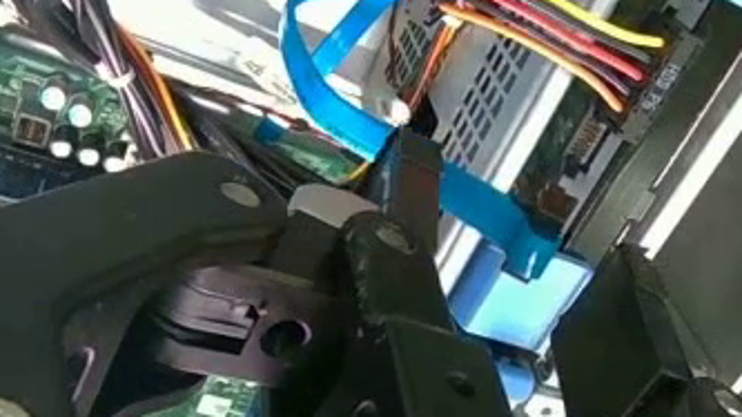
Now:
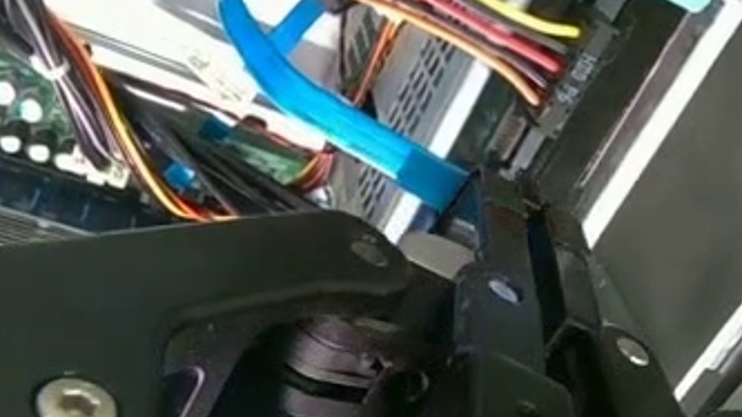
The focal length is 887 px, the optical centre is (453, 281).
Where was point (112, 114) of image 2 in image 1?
[175, 122]
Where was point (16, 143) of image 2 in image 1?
[67, 148]
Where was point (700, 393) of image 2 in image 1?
out of view
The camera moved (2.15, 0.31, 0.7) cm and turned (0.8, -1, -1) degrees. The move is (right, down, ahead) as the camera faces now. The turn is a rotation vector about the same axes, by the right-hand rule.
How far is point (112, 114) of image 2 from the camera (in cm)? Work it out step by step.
Same point in image 1: (175, 122)
Lens distortion: small
With the camera's turn undone = (175, 122) rotated by (-0.8, 1, 1) degrees = (195, 131)
Shift in x = 195 - 112 = 83 px
Pixels from centre = 195 - 453 = -258 px
Depth = (focal length * move right - pixels from centre * move ahead) / shift = (887 * 2.15 - (-258) * 0.7) / 83 = (1907.05 - (-180.6)) / 83 = 2087.65 / 83 = 25.2 cm
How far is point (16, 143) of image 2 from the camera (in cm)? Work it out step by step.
Same point in image 1: (67, 148)
Lens distortion: small
With the camera's turn undone = (67, 148) rotated by (-0.8, 1, 1) degrees = (88, 155)
Shift in x = 88 - 16 = 72 px
Pixels from centre = 88 - 453 = -365 px
Depth = (focal length * move right - pixels from centre * move ahead) / shift = (887 * 2.15 - (-365) * 0.7) / 72 = (1907.05 - (-255.5)) / 72 = 2162.55 / 72 = 30.0 cm
